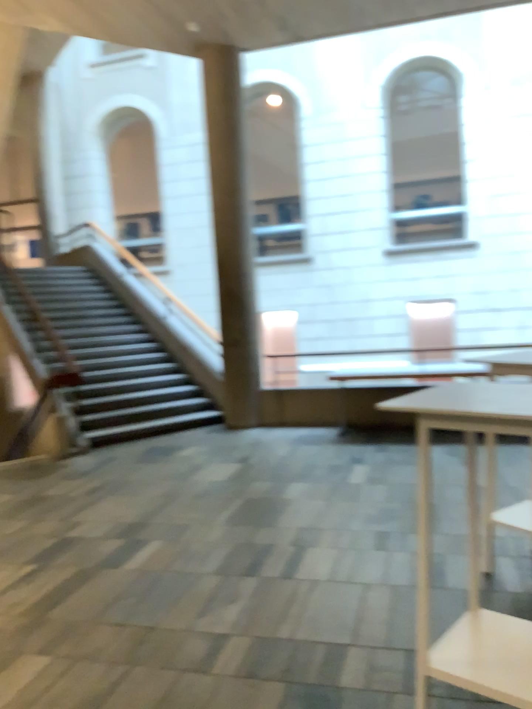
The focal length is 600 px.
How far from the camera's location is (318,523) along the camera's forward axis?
411 cm

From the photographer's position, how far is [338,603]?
9.85ft

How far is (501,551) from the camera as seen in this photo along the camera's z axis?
3254 mm

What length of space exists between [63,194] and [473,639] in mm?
2908

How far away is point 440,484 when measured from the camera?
4562 mm

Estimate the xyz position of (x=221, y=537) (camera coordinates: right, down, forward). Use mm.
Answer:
(-301, 1227, 3969)

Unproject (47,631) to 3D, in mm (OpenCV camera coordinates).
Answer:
(-1076, 1365, 2926)

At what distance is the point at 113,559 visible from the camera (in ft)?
12.3

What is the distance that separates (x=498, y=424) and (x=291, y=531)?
2.47 m

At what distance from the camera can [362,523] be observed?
160 inches

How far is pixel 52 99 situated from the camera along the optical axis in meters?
3.48

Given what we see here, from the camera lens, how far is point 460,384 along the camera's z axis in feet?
6.65

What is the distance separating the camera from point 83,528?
431cm

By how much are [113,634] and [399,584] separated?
1.47 meters

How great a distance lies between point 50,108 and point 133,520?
2.83 m

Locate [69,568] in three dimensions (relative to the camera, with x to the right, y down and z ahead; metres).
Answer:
(-1.21, 1.32, 3.66)

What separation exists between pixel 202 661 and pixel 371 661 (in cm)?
72
